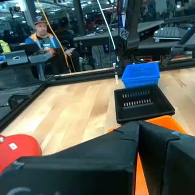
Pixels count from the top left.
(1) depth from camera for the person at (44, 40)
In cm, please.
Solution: Depth: 246.2 centimetres.
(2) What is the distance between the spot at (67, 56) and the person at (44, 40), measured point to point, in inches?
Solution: That's roughly 16.0 inches.
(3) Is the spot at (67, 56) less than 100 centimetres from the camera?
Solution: no
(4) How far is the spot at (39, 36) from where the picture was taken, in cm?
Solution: 246.1 centimetres or so.
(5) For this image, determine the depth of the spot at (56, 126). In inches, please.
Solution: Maybe 20.1 inches.
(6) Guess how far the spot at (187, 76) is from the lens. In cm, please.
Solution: It's 65.4 centimetres away.
